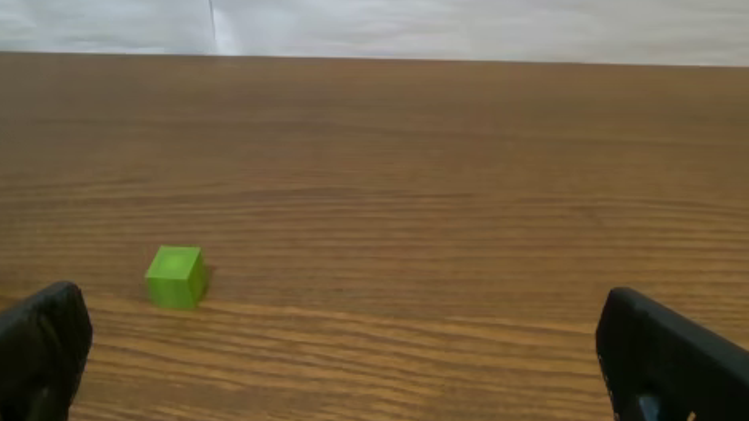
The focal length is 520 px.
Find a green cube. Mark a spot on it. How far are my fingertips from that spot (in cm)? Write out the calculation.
Where the fingertips would meet: pixel (341, 314), depth ≈ 9.9 cm
Green cube: pixel (176, 275), depth ≈ 30.6 cm
Ahead = object depth - fingertip depth = 30.6 - 9.9 = 20.7 cm
Right of the fingertips ≈ -9.7 cm
Down from the fingertips ≈ 4.1 cm
Total distance = √(ahead² + right² + down²) = √(20.7² + (-9.7)² + 4.1²) = 23.2 cm
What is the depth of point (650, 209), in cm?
38.5
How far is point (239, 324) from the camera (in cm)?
30.6
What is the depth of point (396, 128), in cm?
49.0
